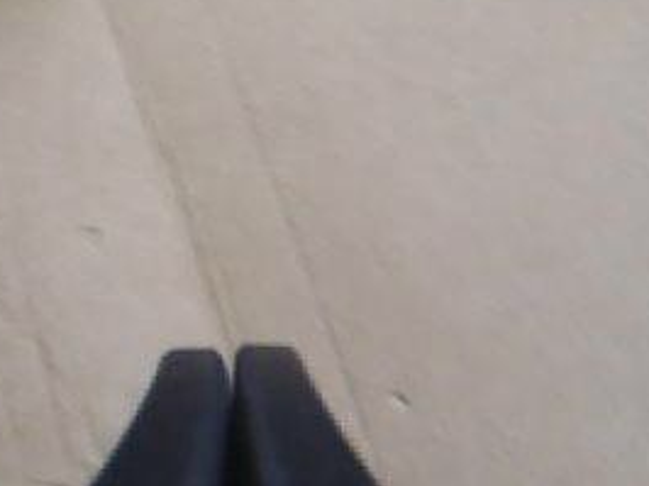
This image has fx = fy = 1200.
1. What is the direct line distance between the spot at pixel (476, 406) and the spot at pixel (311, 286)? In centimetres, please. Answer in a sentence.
As the crow flies, the spot at pixel (476, 406) to the spot at pixel (311, 286) is 5.9 cm.
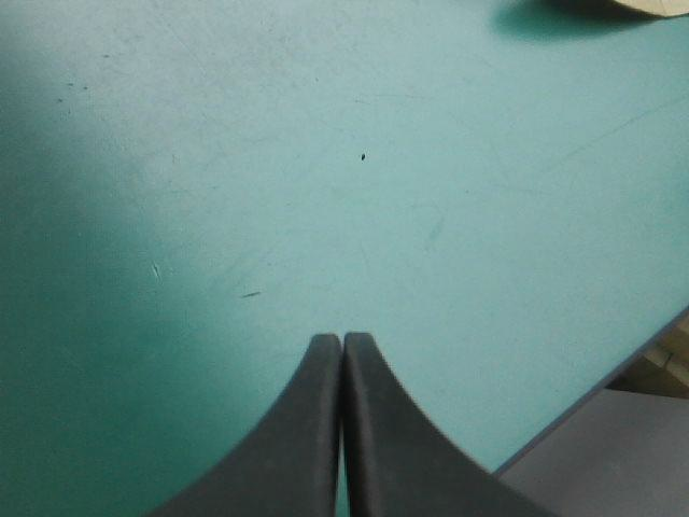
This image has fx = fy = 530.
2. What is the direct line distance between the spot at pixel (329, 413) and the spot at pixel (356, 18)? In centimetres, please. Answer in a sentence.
As the crow flies, the spot at pixel (329, 413) to the spot at pixel (356, 18) is 31.5 cm.
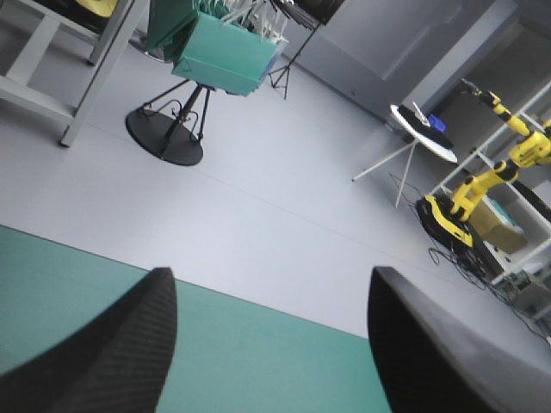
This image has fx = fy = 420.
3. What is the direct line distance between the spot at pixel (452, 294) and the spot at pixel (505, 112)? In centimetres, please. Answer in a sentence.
As the crow flies, the spot at pixel (452, 294) to the spot at pixel (505, 112) is 166.0 cm.
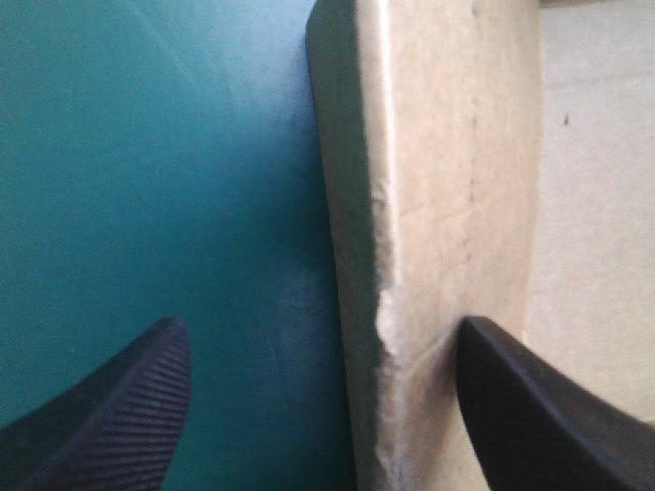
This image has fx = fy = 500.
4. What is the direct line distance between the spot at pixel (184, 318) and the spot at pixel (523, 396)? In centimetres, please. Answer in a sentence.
As the crow flies, the spot at pixel (184, 318) to the spot at pixel (523, 396) is 14.3 cm.
